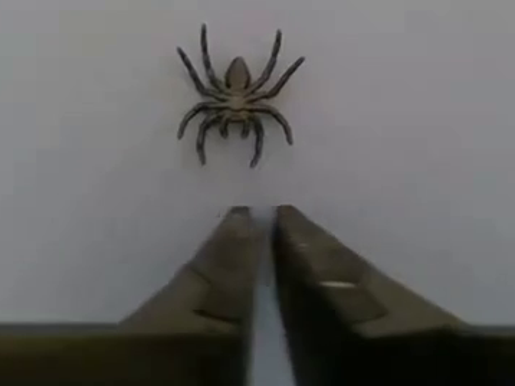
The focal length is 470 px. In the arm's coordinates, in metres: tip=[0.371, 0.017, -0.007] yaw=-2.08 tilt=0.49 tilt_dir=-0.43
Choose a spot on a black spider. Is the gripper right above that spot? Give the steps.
Black spider: pixel (238, 111)
Going straight down, the gripper lands at: (262, 229)
Gap right in the image: about -0.006 m
Gap up in the image: about 0.027 m
Image right, in the arm's axes = (cos(yaw), sin(yaw)) = (cos(-2.08), sin(-2.08)) = (-0.487, -0.873)
Image up, in the arm's axes = (-sin(yaw), cos(yaw)) = (0.873, -0.487)
Move = gap right * image right + gap up * image up = -0.006 * (-0.487, -0.873) + 0.027 * (0.873, -0.487) = (0.026, -0.008) m
Target = tip + move = (0.371, 0.017) + (0.026, -0.008) = (0.397, 0.009) m
Length of the move = sqrt(0.026^2 + (-0.008)^2) = 0.027 m
Lined up (within 0.02 m)? 0.027 >= 0.02, so no
